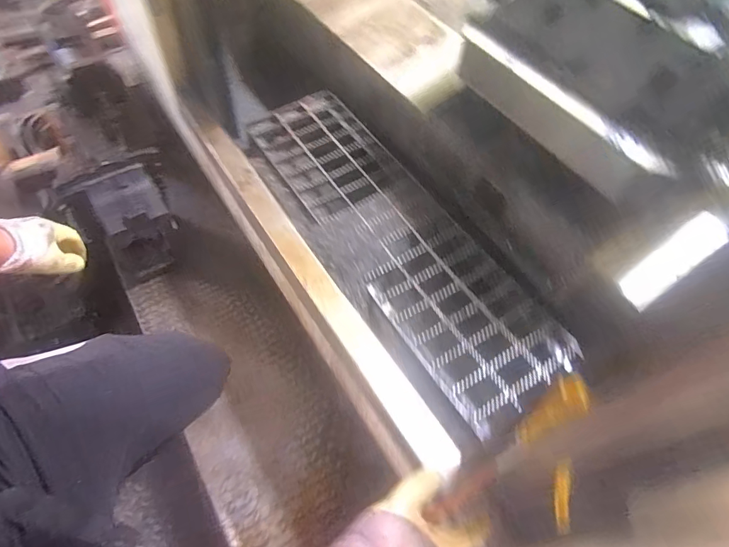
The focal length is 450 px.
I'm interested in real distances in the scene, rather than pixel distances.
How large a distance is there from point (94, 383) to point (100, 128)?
1.394 meters

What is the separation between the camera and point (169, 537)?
4.103 feet

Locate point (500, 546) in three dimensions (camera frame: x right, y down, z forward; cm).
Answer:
(23.3, 46.7, 79.2)

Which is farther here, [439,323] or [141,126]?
[141,126]

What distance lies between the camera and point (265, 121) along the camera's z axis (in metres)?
1.377

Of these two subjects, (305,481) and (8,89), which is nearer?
(305,481)

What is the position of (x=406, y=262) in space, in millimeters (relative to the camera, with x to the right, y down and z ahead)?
(106, -28, 1159)

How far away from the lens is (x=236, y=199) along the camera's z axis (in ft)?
3.845

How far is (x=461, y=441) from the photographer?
0.919 metres

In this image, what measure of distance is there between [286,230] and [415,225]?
346 millimetres

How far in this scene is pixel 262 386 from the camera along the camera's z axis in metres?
1.259

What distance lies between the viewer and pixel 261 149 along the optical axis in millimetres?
1340

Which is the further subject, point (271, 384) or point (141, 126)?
point (141, 126)

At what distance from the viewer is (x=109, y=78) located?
1.520 meters

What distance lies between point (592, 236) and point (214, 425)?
1.030m

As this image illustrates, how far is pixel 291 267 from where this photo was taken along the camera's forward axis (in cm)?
99.7

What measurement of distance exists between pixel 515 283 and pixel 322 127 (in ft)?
2.453

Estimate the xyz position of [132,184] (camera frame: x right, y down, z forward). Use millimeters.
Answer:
(-630, -242, 1194)

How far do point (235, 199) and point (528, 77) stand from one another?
0.746 m

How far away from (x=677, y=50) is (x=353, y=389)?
0.902 m

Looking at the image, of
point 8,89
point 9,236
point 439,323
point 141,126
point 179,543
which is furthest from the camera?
point 8,89

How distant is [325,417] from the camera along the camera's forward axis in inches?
47.44

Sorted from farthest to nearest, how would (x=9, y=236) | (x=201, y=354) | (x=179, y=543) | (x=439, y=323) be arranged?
(x=179, y=543)
(x=439, y=323)
(x=201, y=354)
(x=9, y=236)
